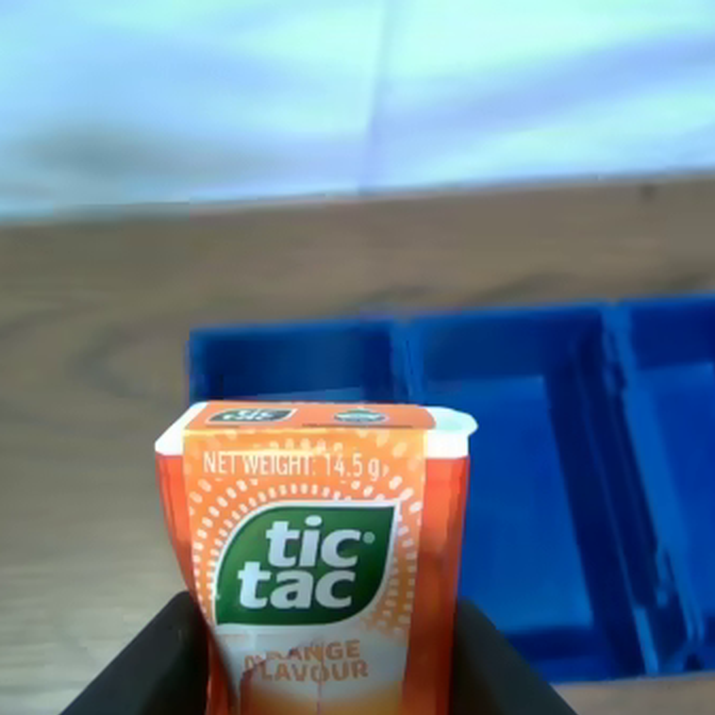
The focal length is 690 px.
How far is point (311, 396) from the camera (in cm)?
37.0
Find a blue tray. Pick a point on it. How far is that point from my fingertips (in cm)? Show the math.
Where the fingertips would meet: pixel (312, 640), depth ≈ 9.6 cm
Blue tray: pixel (673, 562), depth ≈ 28.1 cm
Ahead = object depth − fingertip depth = 28.1 − 9.6 = 18.5 cm
Right of the fingertips ≈ 14.8 cm
Down from the fingertips ≈ 3.7 cm
Distance = √(ahead² + right² + down²) = √(18.5² + 14.8² + 3.7²) = 24.0 cm
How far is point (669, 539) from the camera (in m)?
0.28
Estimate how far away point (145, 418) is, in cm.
38.2
